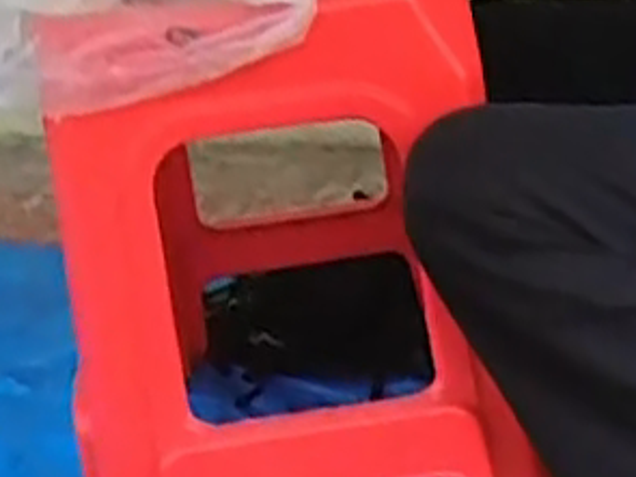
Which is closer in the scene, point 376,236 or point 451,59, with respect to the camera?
point 451,59

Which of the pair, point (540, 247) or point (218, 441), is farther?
point (218, 441)

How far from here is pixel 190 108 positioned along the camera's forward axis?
89.2 centimetres

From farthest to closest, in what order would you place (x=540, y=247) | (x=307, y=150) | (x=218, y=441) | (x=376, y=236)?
(x=307, y=150) > (x=376, y=236) > (x=218, y=441) > (x=540, y=247)

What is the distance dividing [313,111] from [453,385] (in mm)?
248

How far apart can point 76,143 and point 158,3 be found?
0.374 ft

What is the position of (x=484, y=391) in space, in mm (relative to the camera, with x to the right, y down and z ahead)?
(130, 120, 974)

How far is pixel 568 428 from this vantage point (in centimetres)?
92.2

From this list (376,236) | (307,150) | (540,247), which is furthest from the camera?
(307,150)

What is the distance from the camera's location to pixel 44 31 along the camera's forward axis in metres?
0.869

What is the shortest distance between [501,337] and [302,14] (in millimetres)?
261

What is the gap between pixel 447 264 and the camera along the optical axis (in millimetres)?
851

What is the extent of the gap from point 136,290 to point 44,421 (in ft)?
1.539

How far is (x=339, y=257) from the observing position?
1.354 m

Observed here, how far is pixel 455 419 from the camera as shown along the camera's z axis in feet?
3.194

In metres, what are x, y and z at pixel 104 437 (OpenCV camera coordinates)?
(-0.170, 0.159, 1.011)

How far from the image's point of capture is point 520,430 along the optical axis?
0.980m

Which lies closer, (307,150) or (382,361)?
(382,361)

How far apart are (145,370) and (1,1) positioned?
28.5 centimetres

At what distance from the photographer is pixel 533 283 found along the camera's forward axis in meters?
0.840

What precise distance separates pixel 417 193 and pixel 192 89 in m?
0.171

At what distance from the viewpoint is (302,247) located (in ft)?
4.525

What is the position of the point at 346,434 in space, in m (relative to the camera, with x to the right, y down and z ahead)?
(0.022, 0.154, 0.979)
